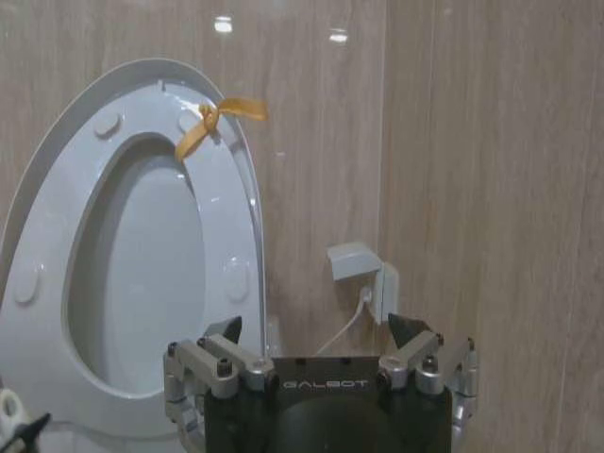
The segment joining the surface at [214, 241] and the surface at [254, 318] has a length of 10.7 centimeters.
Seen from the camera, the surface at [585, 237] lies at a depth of 27.2 centimeters.
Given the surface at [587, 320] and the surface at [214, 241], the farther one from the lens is the surface at [214, 241].
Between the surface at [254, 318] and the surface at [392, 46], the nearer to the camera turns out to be the surface at [254, 318].
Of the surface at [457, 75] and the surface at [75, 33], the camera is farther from the surface at [75, 33].
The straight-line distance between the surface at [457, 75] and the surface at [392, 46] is 30.6 centimeters.
